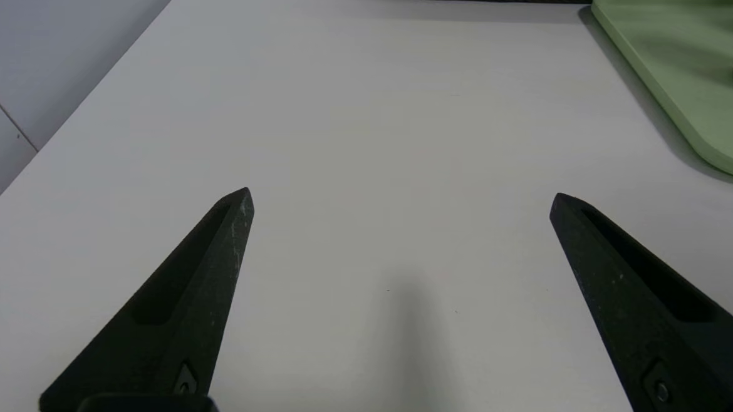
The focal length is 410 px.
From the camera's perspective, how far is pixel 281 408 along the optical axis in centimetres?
15.5

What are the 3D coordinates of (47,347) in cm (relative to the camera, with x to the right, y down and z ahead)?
(-13.7, 6.1, 17.1)

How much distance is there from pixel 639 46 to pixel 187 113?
37.9cm

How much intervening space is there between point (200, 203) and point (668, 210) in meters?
0.27

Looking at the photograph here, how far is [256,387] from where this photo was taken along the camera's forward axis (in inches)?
6.33

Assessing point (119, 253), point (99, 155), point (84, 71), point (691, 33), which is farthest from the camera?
point (691, 33)

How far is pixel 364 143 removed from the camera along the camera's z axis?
26.5 centimetres

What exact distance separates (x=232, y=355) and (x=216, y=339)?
0.09 metres

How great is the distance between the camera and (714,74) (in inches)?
12.65

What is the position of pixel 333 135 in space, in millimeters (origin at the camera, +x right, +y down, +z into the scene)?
(-22, -47, 270)

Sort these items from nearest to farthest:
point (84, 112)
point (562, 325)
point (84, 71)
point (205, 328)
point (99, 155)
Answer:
1. point (205, 328)
2. point (562, 325)
3. point (99, 155)
4. point (84, 112)
5. point (84, 71)

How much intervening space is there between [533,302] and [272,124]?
19.7 cm

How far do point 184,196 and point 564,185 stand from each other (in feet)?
0.73

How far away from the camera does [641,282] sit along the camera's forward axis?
0.08 metres

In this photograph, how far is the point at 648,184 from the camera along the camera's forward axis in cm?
24.0

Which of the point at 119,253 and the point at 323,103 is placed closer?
the point at 119,253

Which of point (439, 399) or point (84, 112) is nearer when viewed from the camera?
point (439, 399)

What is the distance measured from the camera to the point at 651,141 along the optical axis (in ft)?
0.88

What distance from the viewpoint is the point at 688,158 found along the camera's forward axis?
257 mm

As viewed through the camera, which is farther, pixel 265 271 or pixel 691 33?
pixel 691 33

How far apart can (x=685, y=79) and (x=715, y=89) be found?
0.070ft

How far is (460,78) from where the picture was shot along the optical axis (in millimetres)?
320

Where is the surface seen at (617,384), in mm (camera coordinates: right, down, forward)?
(103, 73, 161)
